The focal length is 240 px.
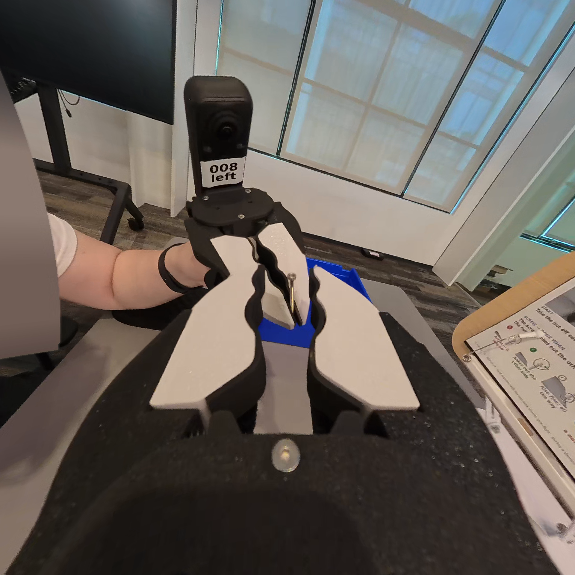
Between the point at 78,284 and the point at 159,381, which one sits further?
the point at 78,284

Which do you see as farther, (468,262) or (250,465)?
(468,262)

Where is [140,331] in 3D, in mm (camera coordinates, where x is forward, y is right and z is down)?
(412, -252, 76)

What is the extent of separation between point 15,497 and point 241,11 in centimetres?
309.2

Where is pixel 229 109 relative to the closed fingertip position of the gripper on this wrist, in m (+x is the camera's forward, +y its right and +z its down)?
(0.020, -0.039, -0.110)

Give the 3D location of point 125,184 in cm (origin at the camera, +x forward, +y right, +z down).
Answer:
(153.7, -102.9, -65.7)

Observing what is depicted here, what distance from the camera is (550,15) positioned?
2.12 metres

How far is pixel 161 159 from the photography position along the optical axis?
232.7cm

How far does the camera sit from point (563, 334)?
306mm

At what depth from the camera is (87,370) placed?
0.34 meters

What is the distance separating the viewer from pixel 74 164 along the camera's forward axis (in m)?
2.44

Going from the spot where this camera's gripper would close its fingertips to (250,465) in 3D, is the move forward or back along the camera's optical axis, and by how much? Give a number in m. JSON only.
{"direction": "back", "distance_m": 0.096}

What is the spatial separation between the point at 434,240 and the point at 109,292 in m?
3.65

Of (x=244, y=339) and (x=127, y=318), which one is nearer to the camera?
(x=244, y=339)

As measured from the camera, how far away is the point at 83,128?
226.9 cm

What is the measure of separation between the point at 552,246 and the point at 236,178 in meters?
4.82

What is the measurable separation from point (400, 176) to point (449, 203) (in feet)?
2.52

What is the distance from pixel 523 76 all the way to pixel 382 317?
3807 mm

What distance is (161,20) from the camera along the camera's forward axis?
1092mm

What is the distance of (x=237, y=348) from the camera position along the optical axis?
0.251 feet

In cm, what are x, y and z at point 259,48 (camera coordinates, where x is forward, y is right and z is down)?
(215.3, -25.3, -213.7)

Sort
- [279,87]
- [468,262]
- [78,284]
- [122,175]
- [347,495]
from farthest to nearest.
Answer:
[468,262] → [122,175] → [279,87] → [78,284] → [347,495]

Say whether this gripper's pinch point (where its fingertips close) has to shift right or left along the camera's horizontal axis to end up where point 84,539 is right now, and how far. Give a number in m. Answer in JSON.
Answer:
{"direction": "left", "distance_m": 0.032}

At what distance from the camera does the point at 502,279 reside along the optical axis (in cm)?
347.9

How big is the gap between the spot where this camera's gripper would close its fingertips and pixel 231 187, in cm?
13.0

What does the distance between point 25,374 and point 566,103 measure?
13.339ft

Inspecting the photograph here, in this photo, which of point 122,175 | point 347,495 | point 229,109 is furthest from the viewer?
point 122,175
